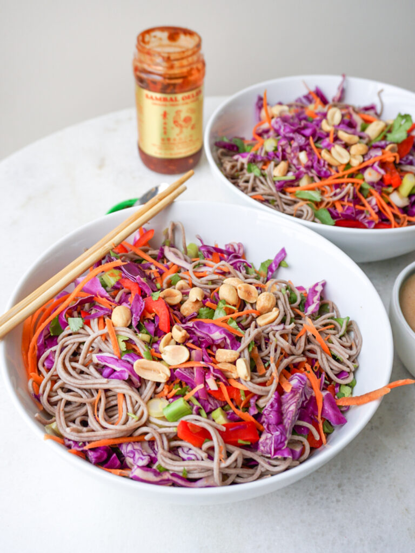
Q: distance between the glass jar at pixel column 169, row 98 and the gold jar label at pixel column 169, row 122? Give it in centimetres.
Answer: They're about 2 centimetres apart.
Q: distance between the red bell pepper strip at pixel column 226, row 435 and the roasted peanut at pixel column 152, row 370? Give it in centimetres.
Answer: They're about 5 centimetres apart.
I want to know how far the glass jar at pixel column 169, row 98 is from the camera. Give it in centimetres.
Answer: Depth: 53 centimetres.
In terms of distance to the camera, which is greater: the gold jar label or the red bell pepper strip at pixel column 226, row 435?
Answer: The gold jar label is the more distant one.
